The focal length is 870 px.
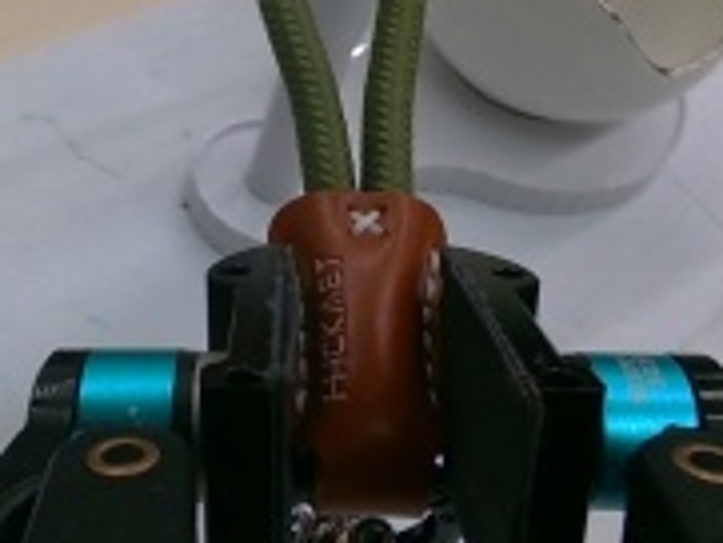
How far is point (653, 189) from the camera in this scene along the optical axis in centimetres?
38.4

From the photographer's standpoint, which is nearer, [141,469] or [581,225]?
[141,469]

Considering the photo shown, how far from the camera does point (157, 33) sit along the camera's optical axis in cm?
35.1

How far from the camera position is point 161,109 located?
32.9cm

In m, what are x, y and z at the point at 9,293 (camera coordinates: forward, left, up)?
(0.269, 0.113, -0.007)

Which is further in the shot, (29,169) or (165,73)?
(165,73)

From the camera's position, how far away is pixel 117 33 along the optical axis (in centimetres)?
34.5

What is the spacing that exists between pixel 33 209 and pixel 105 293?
0.135 ft

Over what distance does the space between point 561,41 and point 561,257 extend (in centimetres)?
8.5

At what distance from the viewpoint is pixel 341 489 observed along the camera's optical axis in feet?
0.285

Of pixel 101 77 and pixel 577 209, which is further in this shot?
pixel 577 209

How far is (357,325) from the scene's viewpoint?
0.090m

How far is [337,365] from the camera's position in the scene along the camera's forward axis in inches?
3.49

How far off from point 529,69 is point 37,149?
0.179 meters

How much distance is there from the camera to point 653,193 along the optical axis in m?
0.383

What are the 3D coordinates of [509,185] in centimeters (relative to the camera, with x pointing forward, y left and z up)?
(34.4, -5.6, 3.3)

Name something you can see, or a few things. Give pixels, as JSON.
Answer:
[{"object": "keyring", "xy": [353, 305]}]

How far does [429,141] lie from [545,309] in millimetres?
78
